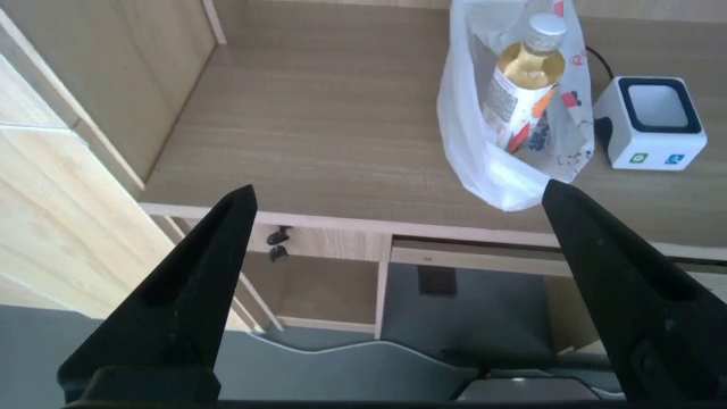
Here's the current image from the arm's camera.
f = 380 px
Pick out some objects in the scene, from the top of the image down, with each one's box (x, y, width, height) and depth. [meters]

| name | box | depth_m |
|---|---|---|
| white plastic bag | [437, 0, 157, 211] | 0.469 |
| clear juice bottle | [482, 14, 85, 139] | 0.399 |

